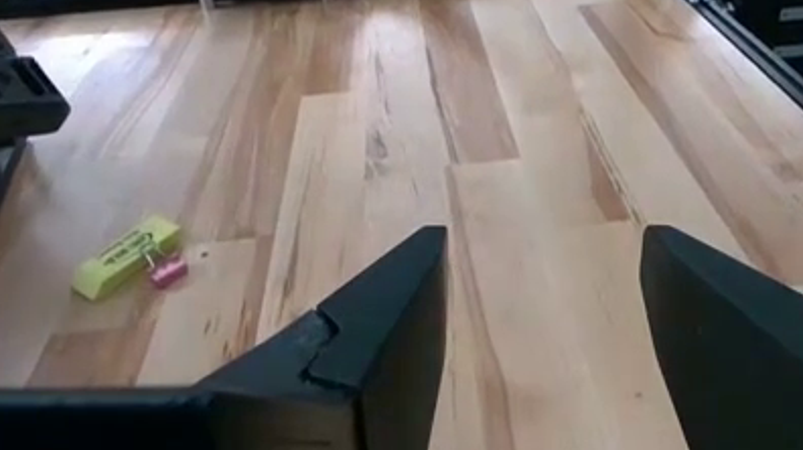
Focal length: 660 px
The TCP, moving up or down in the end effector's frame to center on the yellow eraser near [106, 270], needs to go 102 millimetres down.
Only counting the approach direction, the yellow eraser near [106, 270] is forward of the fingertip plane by 167 millimetres.
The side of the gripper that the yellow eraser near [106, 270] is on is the left.
